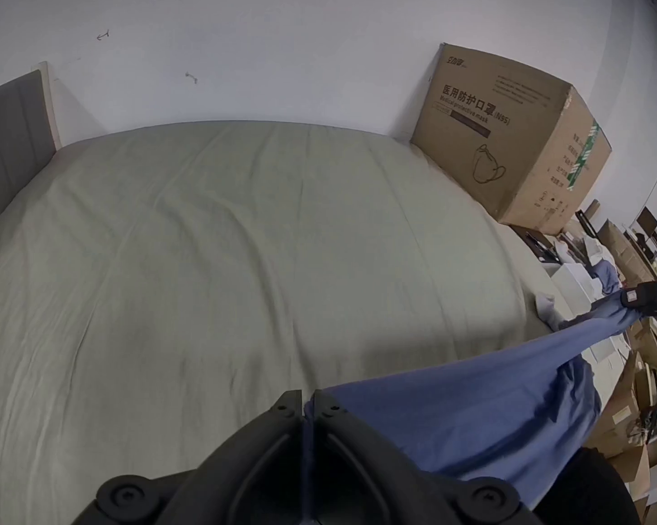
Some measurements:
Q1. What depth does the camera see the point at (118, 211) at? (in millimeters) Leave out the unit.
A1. 358

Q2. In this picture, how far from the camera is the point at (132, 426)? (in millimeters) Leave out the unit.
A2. 162

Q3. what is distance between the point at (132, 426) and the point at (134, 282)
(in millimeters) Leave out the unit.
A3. 185

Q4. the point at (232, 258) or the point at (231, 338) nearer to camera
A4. point at (231, 338)

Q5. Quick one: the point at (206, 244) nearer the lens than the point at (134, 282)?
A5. nope

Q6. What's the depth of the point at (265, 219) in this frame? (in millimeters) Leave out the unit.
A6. 413

